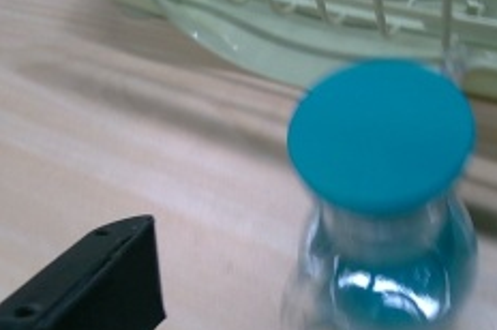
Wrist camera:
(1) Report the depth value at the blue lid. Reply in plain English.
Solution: Looking through the camera, the blue lid is about 4.2 inches away.
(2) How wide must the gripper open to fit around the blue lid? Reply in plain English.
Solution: The true width of the blue lid is 1.6 inches.
